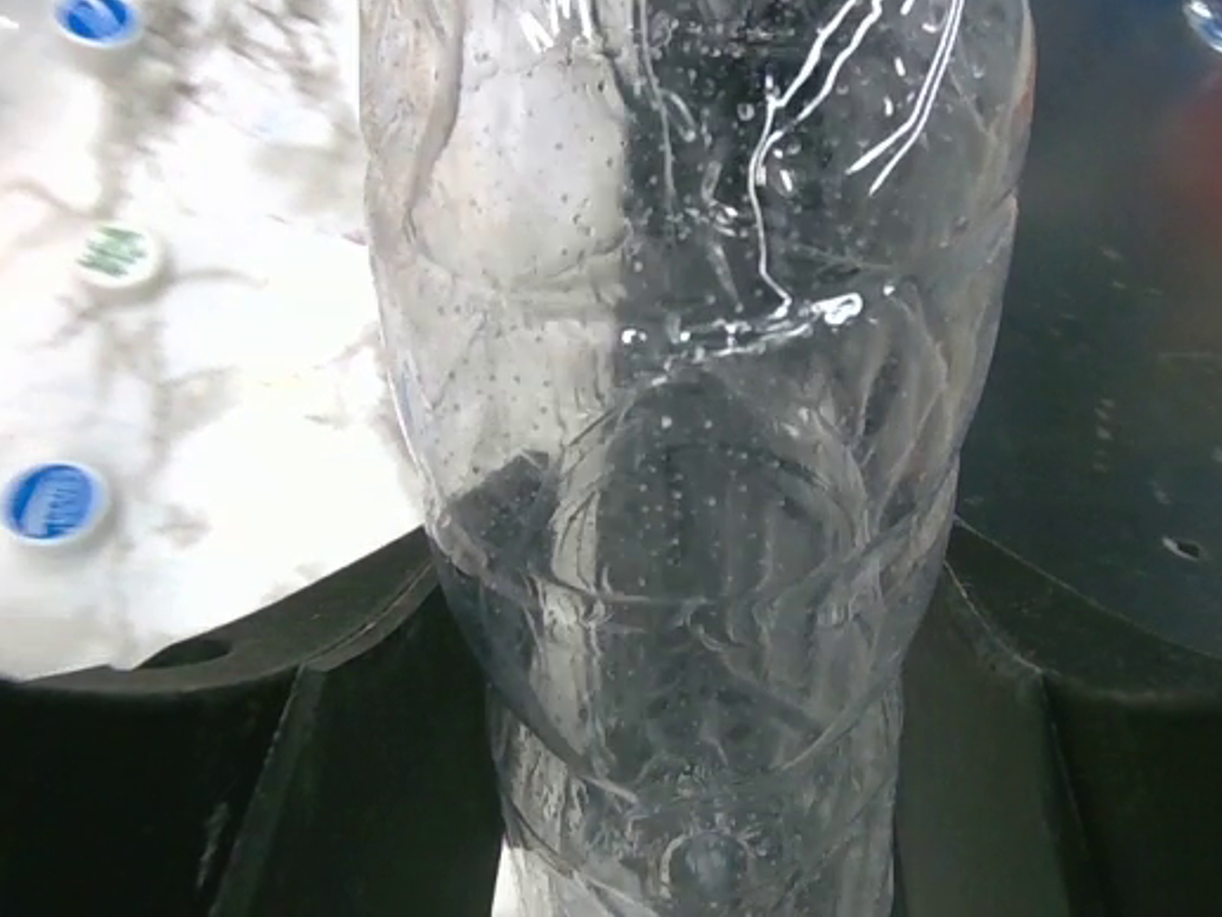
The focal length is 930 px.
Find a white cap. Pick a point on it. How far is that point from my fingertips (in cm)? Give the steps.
Where the fingertips would meet: pixel (704, 478), depth ≈ 14.9 cm
White cap: pixel (57, 502), depth ≈ 30.1 cm
Ahead = object depth - fingertip depth = 30.1 - 14.9 = 15.2 cm
Right of the fingertips ≈ -21.9 cm
Down from the fingertips ≈ 2.8 cm
Total distance = √(ahead² + right² + down²) = √(15.2² + (-21.9)² + 2.8²) = 26.8 cm
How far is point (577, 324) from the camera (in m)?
0.08
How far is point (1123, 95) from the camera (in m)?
0.60
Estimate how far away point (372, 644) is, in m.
0.08
